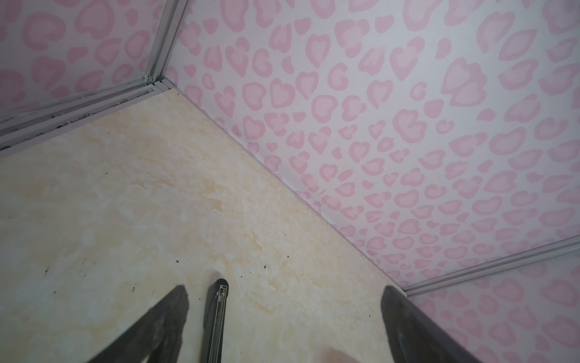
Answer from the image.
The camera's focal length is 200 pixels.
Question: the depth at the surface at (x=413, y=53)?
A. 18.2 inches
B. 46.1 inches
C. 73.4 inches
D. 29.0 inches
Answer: A.

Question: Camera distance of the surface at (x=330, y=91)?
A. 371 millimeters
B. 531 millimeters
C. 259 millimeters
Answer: B.

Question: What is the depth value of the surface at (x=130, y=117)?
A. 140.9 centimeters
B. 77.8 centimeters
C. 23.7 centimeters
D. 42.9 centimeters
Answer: D.

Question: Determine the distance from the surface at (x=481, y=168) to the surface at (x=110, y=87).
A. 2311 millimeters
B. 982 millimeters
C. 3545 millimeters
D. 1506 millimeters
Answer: B.

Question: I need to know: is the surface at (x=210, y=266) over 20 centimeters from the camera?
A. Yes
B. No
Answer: A.

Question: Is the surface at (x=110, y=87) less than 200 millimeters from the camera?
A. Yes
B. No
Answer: B.

